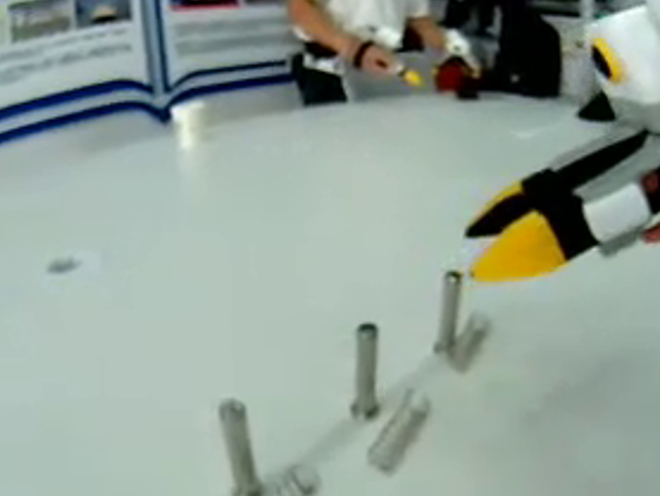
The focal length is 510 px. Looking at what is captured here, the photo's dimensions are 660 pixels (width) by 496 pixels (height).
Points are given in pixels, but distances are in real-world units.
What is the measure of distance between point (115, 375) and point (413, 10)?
1.652m

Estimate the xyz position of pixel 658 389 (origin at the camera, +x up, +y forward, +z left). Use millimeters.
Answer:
(-89, 281, -226)

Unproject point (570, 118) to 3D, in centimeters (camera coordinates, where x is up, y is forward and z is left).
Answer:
(39.3, 134.0, -71.1)

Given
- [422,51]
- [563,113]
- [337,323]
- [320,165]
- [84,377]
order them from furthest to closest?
[422,51] → [563,113] → [320,165] → [337,323] → [84,377]

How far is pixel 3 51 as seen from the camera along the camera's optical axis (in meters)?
1.666

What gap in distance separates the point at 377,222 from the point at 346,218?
3.8 centimetres

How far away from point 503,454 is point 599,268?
0.921 ft

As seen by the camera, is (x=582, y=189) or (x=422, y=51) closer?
(x=582, y=189)

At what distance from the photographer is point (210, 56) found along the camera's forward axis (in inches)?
92.67

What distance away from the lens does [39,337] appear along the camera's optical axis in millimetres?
361

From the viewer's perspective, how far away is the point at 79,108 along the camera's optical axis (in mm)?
1991

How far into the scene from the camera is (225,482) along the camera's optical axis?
23.3 centimetres

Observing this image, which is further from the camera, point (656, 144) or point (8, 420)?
point (8, 420)

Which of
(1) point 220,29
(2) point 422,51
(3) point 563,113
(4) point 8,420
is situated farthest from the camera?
(1) point 220,29

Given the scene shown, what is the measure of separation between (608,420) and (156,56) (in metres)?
2.360

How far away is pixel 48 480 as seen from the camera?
226 mm

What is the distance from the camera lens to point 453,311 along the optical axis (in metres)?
0.318

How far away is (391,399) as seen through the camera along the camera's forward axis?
0.292 meters

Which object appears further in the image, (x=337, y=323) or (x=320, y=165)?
(x=320, y=165)

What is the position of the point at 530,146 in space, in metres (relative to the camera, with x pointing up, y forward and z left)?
(0.206, 0.938, -0.398)

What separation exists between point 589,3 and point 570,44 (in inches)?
16.40

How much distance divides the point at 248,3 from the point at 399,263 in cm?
236.5

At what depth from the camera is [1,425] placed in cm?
26.2
